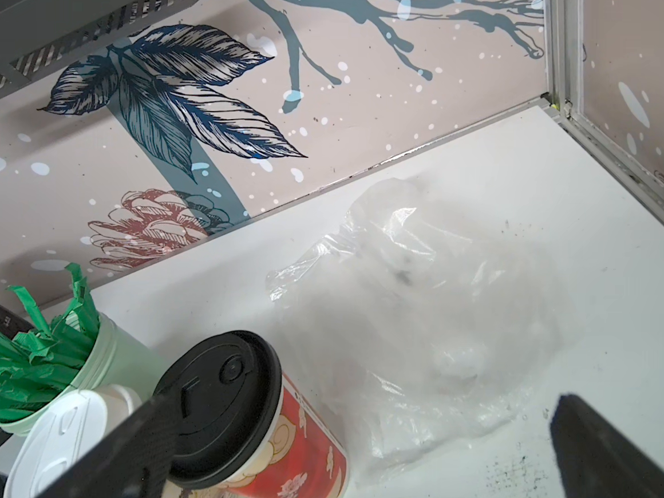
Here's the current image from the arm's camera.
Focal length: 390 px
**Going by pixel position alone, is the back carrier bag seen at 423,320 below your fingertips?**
No.

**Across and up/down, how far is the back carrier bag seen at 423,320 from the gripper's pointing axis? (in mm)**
You'd move 65 mm to the right and 220 mm down.

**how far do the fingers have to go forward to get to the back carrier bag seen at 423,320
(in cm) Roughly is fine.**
26 cm from the fingertips.

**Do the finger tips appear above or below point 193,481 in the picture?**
In the picture, the finger tips are above point 193,481.

